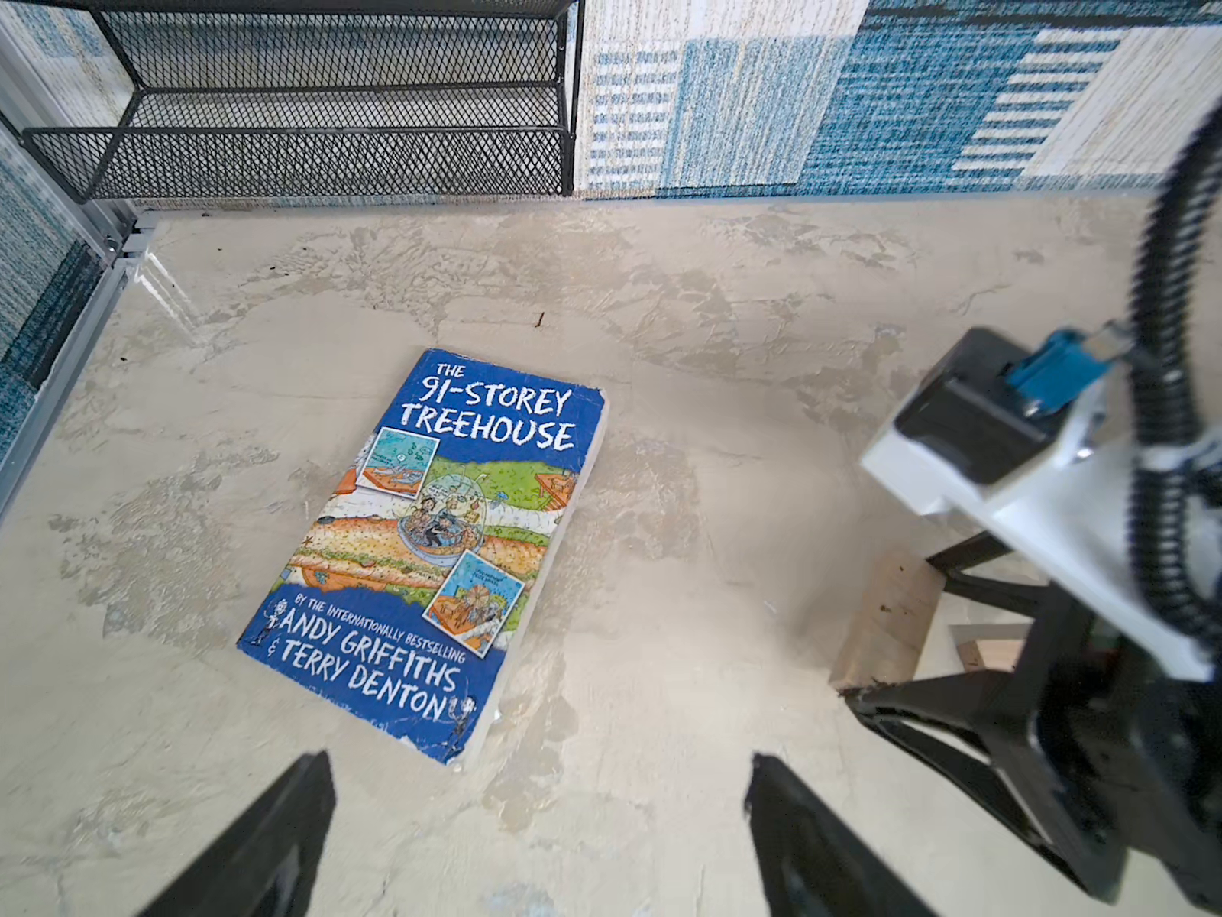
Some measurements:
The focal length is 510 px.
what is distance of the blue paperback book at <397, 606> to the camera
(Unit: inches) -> 10.2 inches.
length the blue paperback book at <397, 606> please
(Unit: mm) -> 195 millimetres.
